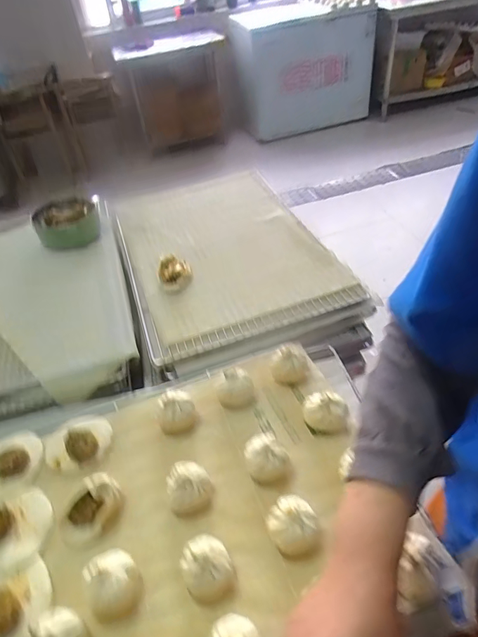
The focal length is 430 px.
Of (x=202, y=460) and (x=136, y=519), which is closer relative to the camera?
(x=136, y=519)

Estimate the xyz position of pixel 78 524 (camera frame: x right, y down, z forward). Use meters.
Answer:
(-0.194, 0.249, 0.525)

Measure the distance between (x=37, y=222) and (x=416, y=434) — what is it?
0.933 metres

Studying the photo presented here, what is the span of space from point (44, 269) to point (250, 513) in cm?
73.9

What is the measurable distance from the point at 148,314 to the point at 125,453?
0.294m

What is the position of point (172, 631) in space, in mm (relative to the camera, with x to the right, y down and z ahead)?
(-69, 322, 449)

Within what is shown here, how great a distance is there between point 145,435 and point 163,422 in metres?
0.039

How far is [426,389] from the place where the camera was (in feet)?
1.221

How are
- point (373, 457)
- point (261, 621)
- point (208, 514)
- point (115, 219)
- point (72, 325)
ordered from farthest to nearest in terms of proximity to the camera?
1. point (115, 219)
2. point (72, 325)
3. point (208, 514)
4. point (261, 621)
5. point (373, 457)

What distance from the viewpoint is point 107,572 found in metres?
0.455

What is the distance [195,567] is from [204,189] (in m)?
0.970

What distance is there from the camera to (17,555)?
1.677 feet

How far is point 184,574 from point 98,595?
8.9cm

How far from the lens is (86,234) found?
3.319ft

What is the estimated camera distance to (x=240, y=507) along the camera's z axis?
52.8 cm

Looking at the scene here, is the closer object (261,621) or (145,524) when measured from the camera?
(261,621)

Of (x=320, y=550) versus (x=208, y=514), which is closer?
(x=320, y=550)

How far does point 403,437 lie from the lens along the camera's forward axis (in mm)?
359

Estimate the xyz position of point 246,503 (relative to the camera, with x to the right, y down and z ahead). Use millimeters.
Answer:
(9, 226, 532)

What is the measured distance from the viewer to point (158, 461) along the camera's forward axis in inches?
23.67

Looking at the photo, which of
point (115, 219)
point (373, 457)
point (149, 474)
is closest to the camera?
point (373, 457)

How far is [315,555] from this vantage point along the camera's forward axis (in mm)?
474

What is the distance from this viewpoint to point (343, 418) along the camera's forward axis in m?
0.575
